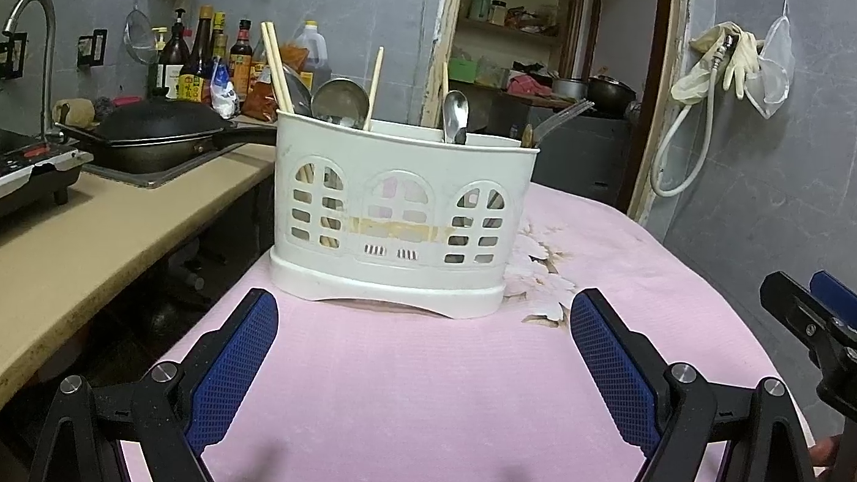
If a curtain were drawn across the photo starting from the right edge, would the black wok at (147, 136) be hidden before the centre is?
no
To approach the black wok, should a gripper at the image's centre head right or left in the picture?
left
